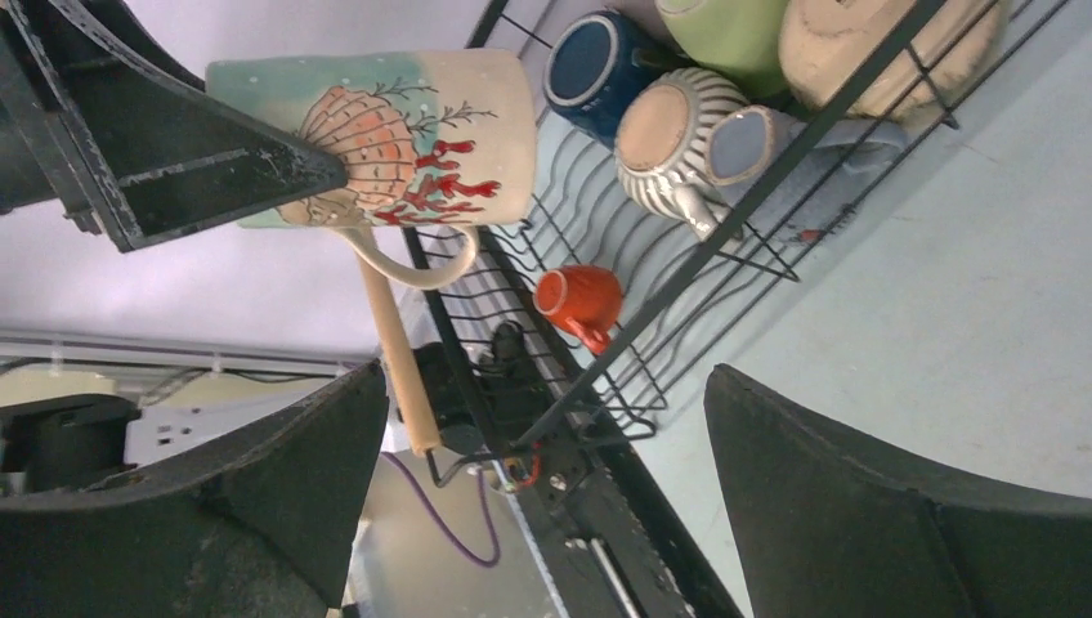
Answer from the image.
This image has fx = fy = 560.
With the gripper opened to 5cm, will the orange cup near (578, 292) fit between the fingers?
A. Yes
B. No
B
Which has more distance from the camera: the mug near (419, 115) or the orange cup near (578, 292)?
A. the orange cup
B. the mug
A
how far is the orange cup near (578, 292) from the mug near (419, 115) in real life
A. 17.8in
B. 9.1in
B
